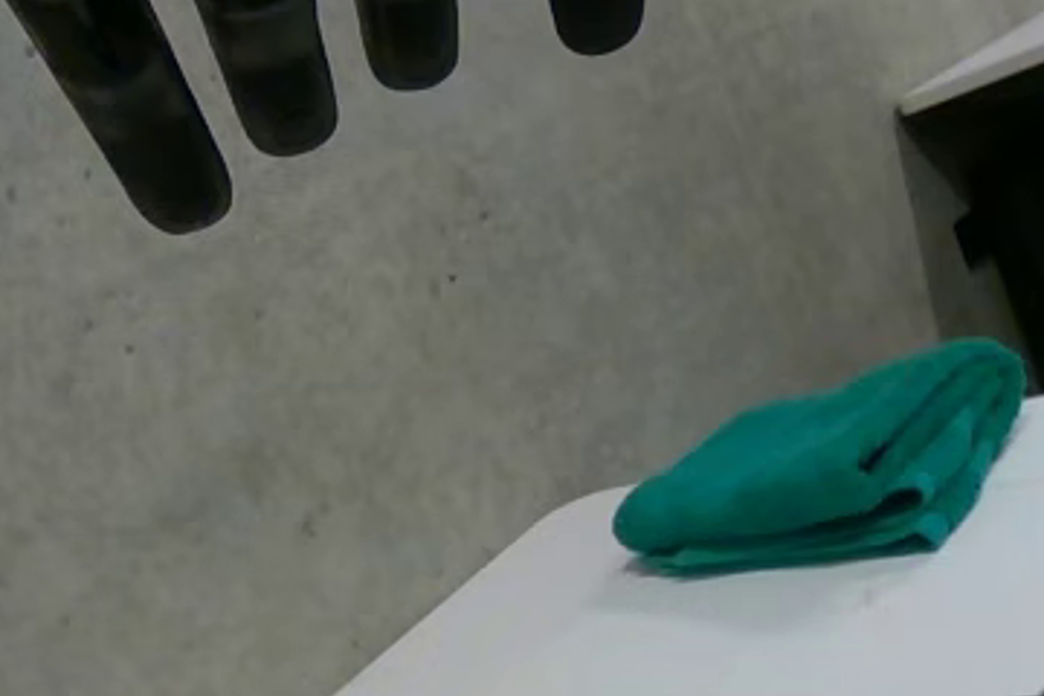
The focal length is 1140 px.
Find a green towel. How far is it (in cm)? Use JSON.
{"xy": [833, 462], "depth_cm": 58.1}
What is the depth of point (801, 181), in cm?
141.0
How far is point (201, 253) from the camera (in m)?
0.749
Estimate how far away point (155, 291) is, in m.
0.719
